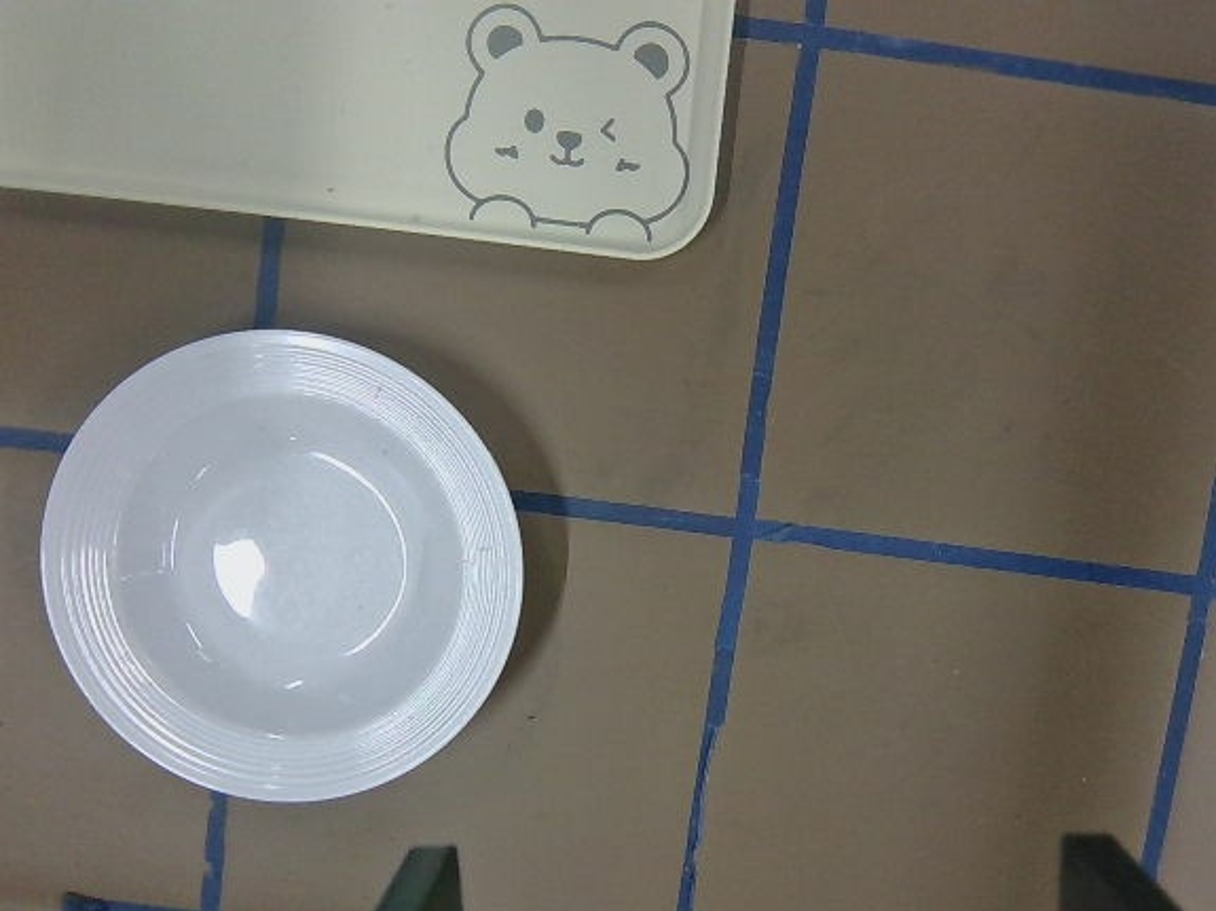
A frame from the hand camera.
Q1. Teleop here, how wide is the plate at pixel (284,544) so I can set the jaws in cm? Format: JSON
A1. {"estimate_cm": 22.2}

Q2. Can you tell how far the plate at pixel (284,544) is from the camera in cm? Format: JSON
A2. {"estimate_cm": 48.1}

